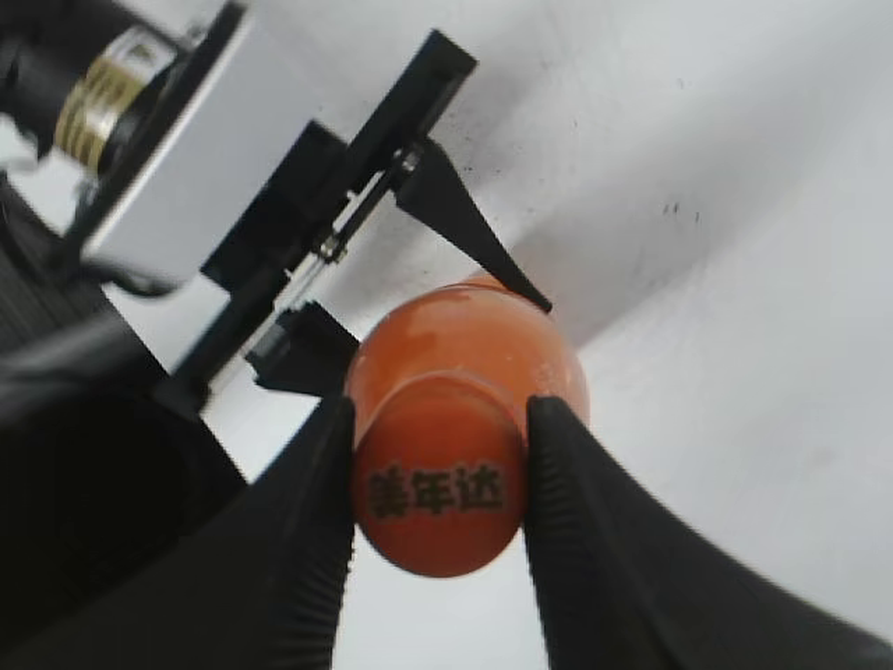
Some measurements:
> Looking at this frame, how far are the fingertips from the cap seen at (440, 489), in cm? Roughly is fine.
approx 1 cm
